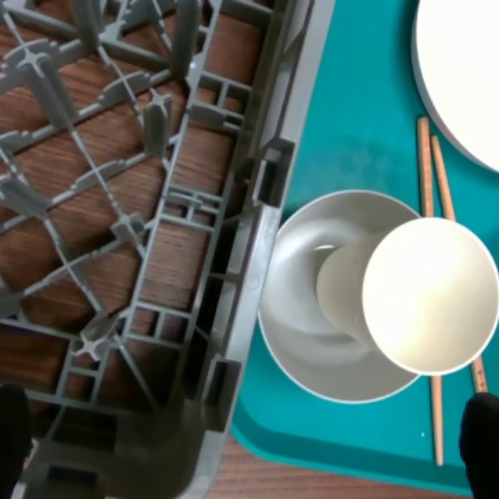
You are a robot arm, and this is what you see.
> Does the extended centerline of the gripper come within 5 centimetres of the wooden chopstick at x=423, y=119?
no
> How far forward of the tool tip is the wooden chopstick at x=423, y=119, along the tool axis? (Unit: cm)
25.1 centimetres
